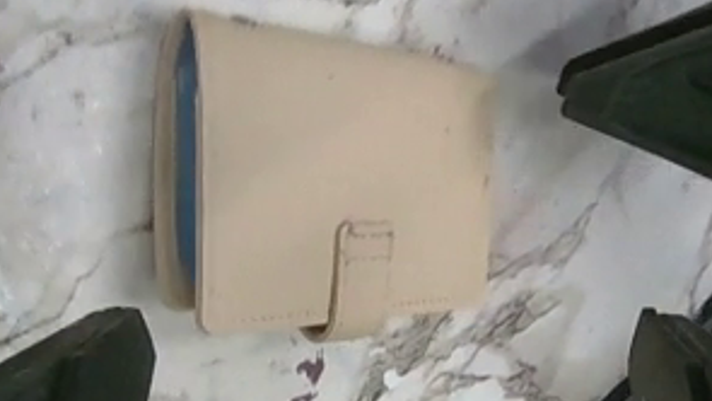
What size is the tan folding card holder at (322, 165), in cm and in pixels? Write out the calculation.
Real size ≈ 7.9 cm
Edges: (312, 333), (331, 37)
Size in pixels = sqrt((331 - 312)^2 + (333 - 37)^2) = 297 px
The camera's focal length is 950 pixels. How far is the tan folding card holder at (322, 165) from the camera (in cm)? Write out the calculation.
Distance = focal length * real size / size in pixels = 950 * 7.9 / 297 = 25.3 cm
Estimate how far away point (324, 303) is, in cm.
25.1
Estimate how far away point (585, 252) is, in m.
0.37
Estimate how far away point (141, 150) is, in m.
0.24
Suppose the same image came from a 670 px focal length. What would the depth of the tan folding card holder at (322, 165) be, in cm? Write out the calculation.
Distance = focal length * real size / size in pixels = 670 * 7.9 / 297 = 17.8 cm
